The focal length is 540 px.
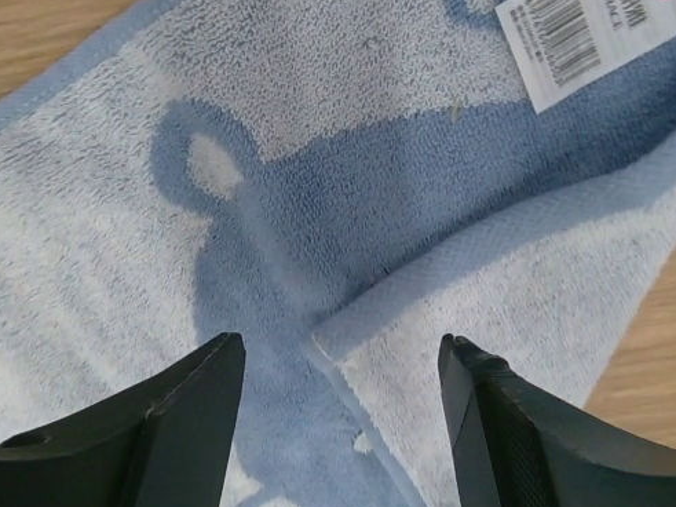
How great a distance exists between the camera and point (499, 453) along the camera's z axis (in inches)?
3.64

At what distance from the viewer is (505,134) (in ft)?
0.508

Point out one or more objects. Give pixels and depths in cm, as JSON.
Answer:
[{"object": "white label", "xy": [602, 15], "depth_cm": 14.3}]

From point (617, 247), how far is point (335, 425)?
0.373 feet

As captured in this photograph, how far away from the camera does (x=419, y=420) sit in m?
0.194

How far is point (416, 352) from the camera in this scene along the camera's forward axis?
7.20 inches

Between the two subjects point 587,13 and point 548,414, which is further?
point 587,13

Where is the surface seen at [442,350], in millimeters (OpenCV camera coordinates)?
(34, 31, 171)

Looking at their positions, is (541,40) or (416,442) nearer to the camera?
(541,40)

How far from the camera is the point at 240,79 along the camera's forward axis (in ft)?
0.497

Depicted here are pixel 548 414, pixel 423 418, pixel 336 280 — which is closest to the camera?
pixel 548 414

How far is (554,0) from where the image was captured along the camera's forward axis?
0.465ft

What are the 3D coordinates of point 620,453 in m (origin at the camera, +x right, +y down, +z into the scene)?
(0.039, 0.027, 0.071)

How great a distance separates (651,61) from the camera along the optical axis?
14.6 centimetres

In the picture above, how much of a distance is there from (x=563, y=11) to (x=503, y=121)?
31mm

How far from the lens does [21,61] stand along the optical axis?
0.152m

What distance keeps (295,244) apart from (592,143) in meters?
0.093
